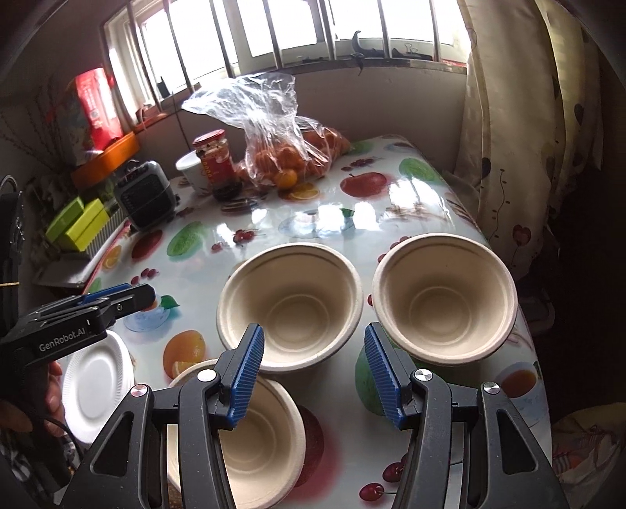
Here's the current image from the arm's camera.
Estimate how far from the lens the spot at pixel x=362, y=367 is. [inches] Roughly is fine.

~8 inches

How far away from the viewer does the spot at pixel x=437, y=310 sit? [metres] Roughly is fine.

~0.21 metres

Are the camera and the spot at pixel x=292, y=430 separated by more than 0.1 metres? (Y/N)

Y

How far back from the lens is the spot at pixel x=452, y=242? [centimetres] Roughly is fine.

~21 centimetres

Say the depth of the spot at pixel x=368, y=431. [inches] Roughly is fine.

~6 inches

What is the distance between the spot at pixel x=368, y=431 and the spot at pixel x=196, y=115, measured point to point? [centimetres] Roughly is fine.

~81 centimetres

